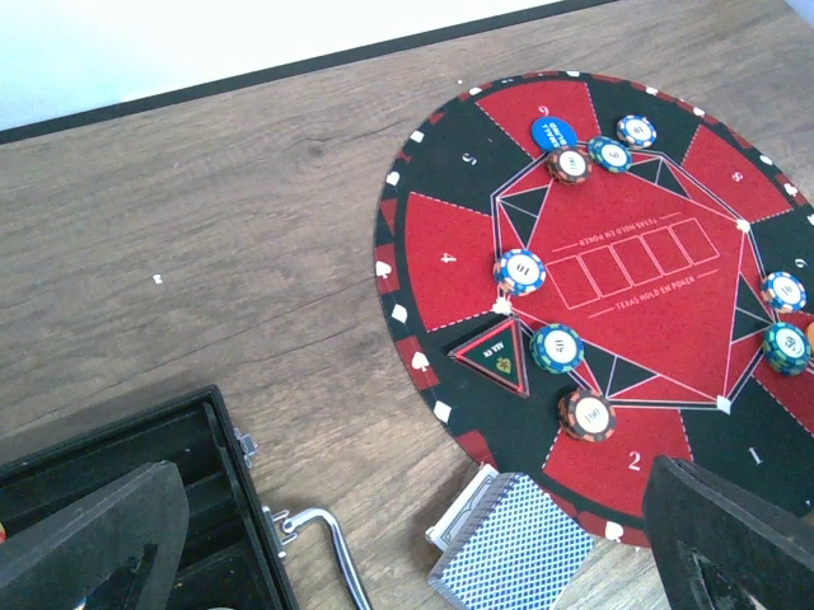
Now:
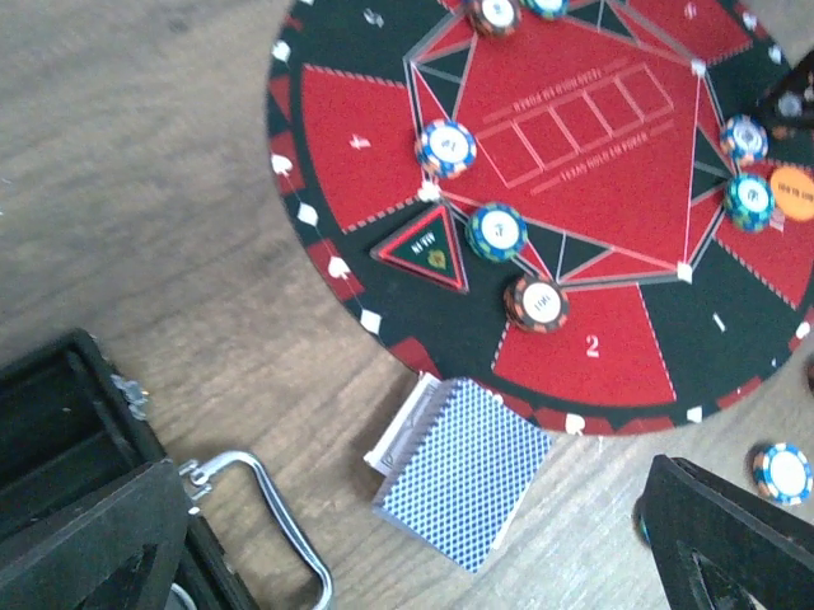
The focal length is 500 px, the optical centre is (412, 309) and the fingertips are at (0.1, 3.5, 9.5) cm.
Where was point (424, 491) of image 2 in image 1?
[478, 570]
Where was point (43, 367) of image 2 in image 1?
[182, 412]
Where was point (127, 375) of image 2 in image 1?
[237, 428]
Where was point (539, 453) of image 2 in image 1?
[582, 551]
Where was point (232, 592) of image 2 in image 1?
out of view
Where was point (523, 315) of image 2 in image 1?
[574, 424]
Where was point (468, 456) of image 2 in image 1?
[519, 544]
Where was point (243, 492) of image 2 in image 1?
[317, 547]
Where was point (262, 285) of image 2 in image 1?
[355, 367]
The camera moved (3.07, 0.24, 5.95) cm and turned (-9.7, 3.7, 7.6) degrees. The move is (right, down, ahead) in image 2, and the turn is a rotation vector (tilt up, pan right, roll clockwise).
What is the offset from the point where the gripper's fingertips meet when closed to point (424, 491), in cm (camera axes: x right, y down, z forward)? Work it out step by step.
In image 1: (478, 570)
Lens distortion: small
With the camera's turn undone = (478, 570) rotated by (9.7, -3.7, -7.6) degrees = (468, 461)
Parallax in x = 468 − 424 = 44 px
Pixels from centre = 468 − 412 = 56 px
Depth = (focal length × move right − pixels from centre × move ahead) / parallax = (500 × 3.07 − 56 × 5.95) / 44 = (1535 − 333.2) / 44 = 1201.8 / 44 = 27.3 cm
Right of the camera = (x − centre x) × depth / focal length = (424 − 412) × 27.3 / 500 = 0.7 cm
Down from the camera = (y − centre y) × depth / focal length = (491 − 309) × 27.3 / 500 = 9.9 cm
Offset = (right, down, depth) − fingertips = (0.7, 9.9, 27.3) − (0.1, 3.5, 9.5) = (0.6, 6.4, 17.8) cm
Would closing now pinch that exact spot? no
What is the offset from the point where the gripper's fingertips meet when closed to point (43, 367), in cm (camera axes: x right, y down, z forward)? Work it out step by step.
In image 1: (182, 412)
Lens distortion: small
With the camera's turn undone = (182, 412) rotated by (9.7, -3.7, -7.6) degrees = (159, 360)
Parallax in x = 159 − 43 = 116 px
Pixels from centre = 159 − 412 = -253 px
Depth = (focal length × move right − pixels from centre × move ahead) / parallax = (500 × 3.07 − (-253) × 5.95) / 116 = (1535 − (-1505.35)) / 116 = 3040.35 / 116 = 26.2 cm
Right of the camera ≈ -19.6 cm
Down from the camera ≈ 3.1 cm
Offset = (right, down, depth) − fingertips = (-19.6, 3.1, 26.2) − (0.1, 3.5, 9.5) = (-19.7, -0.4, 16.7) cm
Would closing now pinch that exact spot? no
